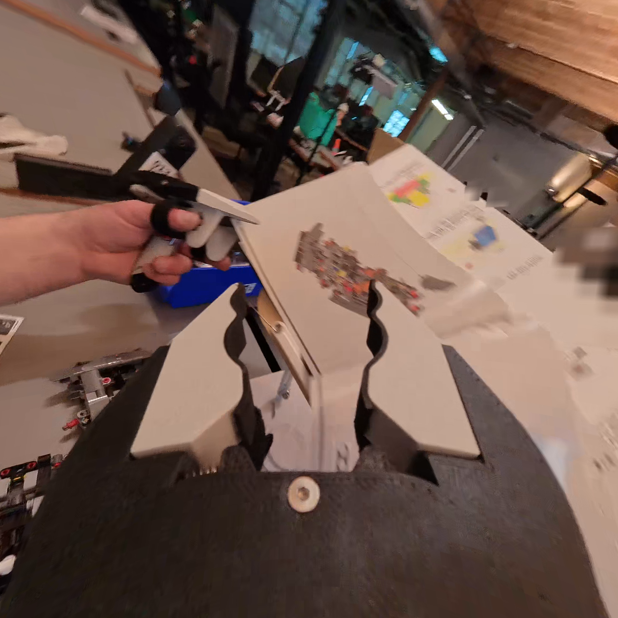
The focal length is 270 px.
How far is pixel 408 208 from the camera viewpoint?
342 mm

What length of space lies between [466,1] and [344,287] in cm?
708.1

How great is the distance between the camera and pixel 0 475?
0.752ft

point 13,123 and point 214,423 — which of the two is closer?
point 214,423

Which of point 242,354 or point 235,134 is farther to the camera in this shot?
point 235,134

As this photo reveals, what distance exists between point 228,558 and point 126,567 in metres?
0.01

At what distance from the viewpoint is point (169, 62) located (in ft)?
11.89

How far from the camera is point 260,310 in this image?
1.043 ft

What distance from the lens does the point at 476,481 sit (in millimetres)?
56

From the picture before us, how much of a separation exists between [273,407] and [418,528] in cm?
39.9

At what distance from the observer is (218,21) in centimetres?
117.1

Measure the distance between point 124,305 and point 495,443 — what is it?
0.48m

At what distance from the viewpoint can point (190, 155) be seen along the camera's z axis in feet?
1.13

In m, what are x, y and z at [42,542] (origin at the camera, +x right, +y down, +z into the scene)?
(-0.046, 0.040, 0.046)

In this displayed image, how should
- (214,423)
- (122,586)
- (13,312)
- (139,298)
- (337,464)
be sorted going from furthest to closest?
(139,298)
(13,312)
(337,464)
(214,423)
(122,586)

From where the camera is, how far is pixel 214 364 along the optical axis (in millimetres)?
82

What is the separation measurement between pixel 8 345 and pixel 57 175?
32.3cm

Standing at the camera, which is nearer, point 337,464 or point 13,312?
point 337,464

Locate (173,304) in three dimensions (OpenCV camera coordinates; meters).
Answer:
(-0.223, -0.007, 0.440)

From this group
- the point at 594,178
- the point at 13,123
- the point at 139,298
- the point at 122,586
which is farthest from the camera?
the point at 594,178

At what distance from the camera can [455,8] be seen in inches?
185.71

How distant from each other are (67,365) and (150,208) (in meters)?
0.22

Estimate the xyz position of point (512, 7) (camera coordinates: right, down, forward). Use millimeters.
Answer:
(3122, -4632, 4149)
